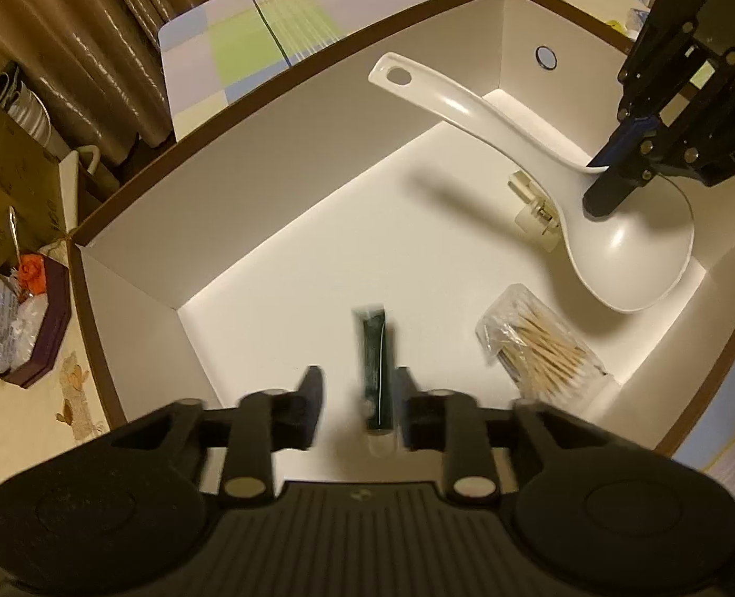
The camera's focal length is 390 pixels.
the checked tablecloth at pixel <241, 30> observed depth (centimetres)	40
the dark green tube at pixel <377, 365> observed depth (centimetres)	24
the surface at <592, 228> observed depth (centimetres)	18
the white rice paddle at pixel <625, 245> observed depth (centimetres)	18
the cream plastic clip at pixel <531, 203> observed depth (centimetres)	26
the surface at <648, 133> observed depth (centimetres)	13
